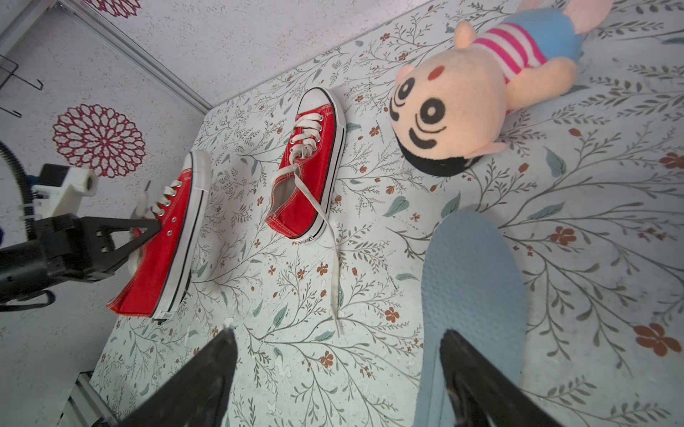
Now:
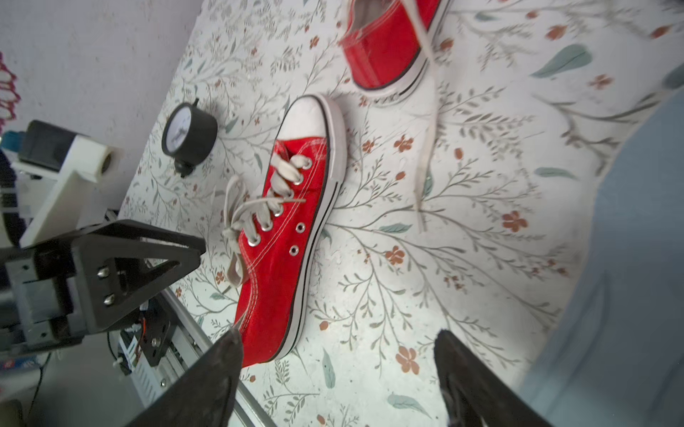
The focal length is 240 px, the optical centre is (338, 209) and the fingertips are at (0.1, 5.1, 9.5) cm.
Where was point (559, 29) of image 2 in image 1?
[391, 187]
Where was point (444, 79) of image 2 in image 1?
[339, 221]
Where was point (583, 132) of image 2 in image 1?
[413, 248]
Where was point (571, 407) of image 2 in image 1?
out of view
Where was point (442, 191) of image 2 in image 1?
[349, 300]
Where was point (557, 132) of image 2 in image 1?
[402, 249]
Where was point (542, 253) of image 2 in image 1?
[410, 335]
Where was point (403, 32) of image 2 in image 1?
[304, 205]
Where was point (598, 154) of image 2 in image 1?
[423, 261]
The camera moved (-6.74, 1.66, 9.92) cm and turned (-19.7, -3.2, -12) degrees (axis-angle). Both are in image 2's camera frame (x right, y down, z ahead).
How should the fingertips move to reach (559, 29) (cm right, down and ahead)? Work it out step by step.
Same point in image 1: (391, 187)
Lens distortion: small
Corrected for the turn = (391, 187) rotated by (19.7, 3.2, 12) degrees = (424, 112)
Disparity in x = 424 - 559 = -135 px
Pixels from centre = 424 - 338 = 86 px
Depth = (focal length * move right - pixels from centre * move ahead) / disparity = (240 * (-6.74) - 86 * 9.92) / (-135) = (-1617.6 - 853.12) / (-135) = -2470.72 / (-135) = 18.3 cm
Right of the camera ≈ 16.9 cm
Down from the camera ≈ -12.9 cm
From the fingertips = (right, down, depth) - fingertips = (16.9, -12.9, 18.3) - (0.1, 5.1, 9.5) = (16.8, -18.0, 8.8) cm
Is that point where the fingertips would close? no
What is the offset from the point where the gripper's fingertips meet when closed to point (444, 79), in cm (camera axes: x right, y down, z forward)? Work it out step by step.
Same point in image 1: (339, 221)
Lens distortion: small
Corrected for the turn = (339, 221) rotated by (19.7, 3.2, 12) degrees = (359, 138)
Disparity in x = 359 - 444 = -85 px
Pixels from centre = 359 - 338 = 21 px
Depth = (focal length * move right - pixels from centre * move ahead) / disparity = (240 * (-6.74) - 21 * 9.92) / (-85) = (-1617.6 - 208.32) / (-85) = -1825.92 / (-85) = 21.5 cm
Right of the camera ≈ 9.4 cm
Down from the camera ≈ -10.8 cm
From the fingertips = (right, down, depth) - fingertips = (9.4, -10.8, 21.5) - (0.1, 5.1, 9.5) = (9.3, -15.9, 12.0) cm
Is that point where the fingertips would close? no
